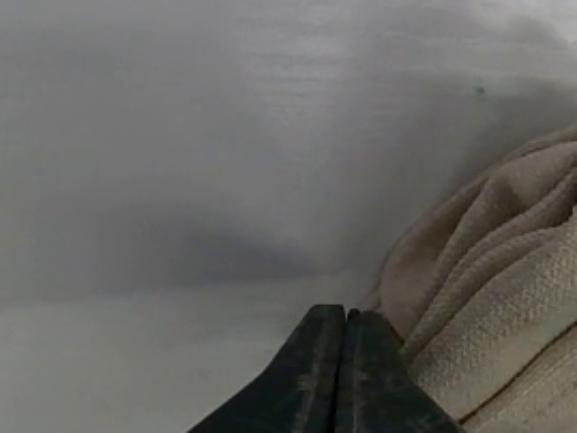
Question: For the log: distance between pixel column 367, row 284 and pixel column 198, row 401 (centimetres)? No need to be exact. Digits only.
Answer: 4

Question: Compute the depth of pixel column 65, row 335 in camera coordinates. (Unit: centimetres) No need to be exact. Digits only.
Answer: 15

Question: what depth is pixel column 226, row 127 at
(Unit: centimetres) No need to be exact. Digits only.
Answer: 14

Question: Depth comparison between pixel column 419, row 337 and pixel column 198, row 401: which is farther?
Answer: pixel column 198, row 401

